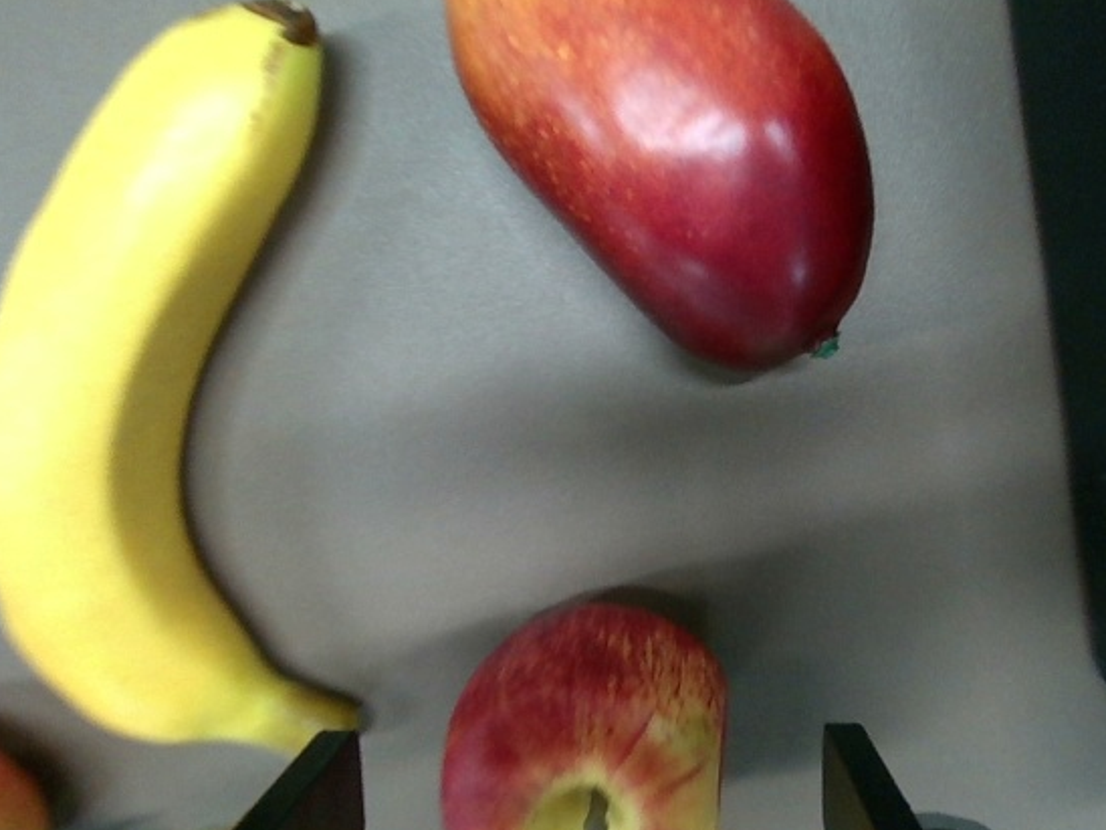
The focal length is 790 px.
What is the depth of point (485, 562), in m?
0.217
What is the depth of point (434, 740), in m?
0.229
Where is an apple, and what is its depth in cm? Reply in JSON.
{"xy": [588, 723], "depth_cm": 16.2}
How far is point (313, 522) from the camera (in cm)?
21.5
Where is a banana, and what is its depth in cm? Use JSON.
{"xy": [144, 237], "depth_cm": 16.5}
